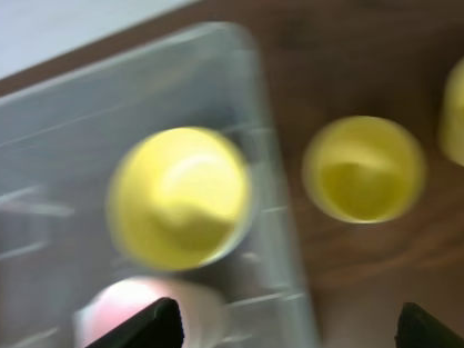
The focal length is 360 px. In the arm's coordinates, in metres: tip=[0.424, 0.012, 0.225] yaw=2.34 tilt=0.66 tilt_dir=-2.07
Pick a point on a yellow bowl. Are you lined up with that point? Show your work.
Yellow bowl: pixel (180, 185)
Where the gripper would land if lowered vertically: (345, 290)
Gap right in the picture ≈ -0.152 m
Gap up in the picture ≈ 0.096 m
Picture right, in the arm's axes = (cos(yaw), sin(yaw)) = (cos(2.34), sin(2.34)) = (-0.696, 0.718)
Picture up, in the arm's axes = (-sin(yaw), cos(yaw)) = (-0.718, -0.696)
Move = gap right * picture right + gap up * picture up = -0.152 * (-0.696, 0.718) + 0.096 * (-0.718, -0.696) = (0.037, -0.176) m
Goal = tip + move = (0.424, 0.012) + (0.037, -0.176) = (0.461, -0.164) m
Length of the move = sqrt(0.037^2 + (-0.176)^2) = 0.180 m
Lined up (within 0.02 m)? 0.180 >= 0.02, so no
